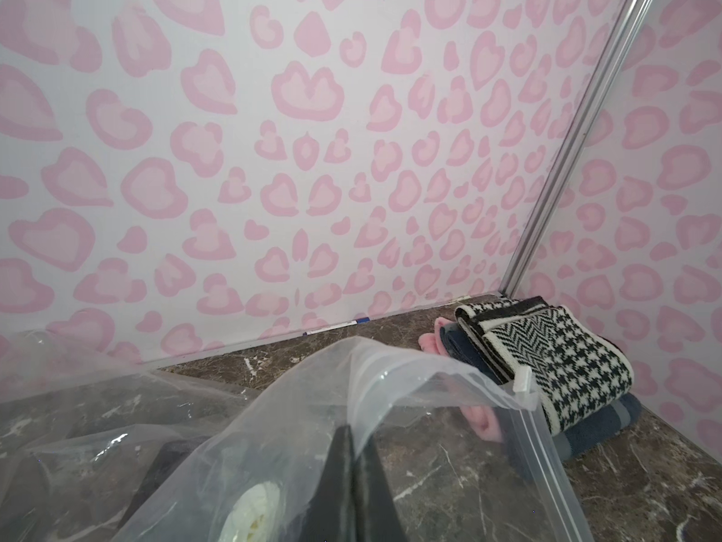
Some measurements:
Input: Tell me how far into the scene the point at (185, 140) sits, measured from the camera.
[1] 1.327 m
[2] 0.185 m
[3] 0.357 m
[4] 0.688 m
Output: [3] 0.357 m
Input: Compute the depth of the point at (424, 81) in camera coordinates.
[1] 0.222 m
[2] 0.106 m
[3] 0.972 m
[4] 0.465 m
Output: [4] 0.465 m
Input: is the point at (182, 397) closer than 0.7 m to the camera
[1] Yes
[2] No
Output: [1] Yes
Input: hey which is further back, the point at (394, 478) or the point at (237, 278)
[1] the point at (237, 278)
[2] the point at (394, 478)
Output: [1] the point at (237, 278)
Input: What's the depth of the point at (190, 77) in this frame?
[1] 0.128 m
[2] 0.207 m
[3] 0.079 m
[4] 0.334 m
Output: [4] 0.334 m
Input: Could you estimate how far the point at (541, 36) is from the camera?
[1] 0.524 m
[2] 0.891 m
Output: [1] 0.524 m
